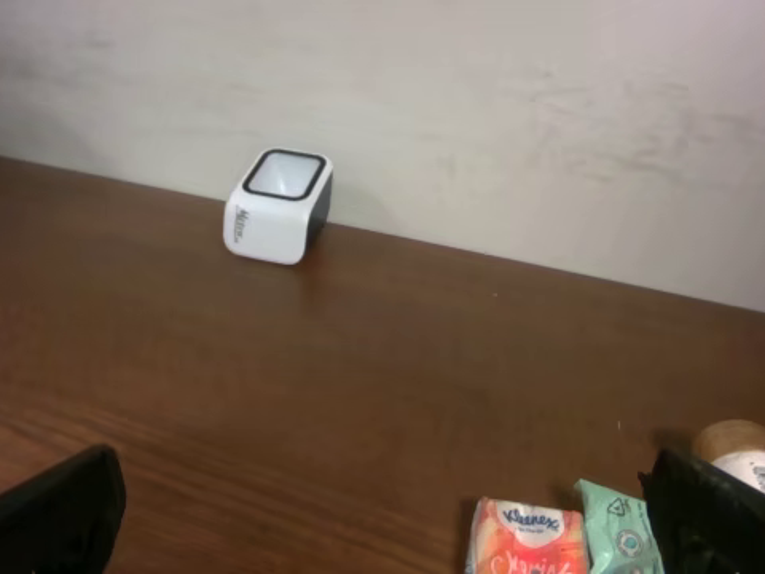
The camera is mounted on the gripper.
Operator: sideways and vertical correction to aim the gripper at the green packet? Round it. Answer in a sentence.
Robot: Shift it 12 cm right and 15 cm down.
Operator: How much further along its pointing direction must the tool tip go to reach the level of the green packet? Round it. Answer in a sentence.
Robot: It's 12 cm.
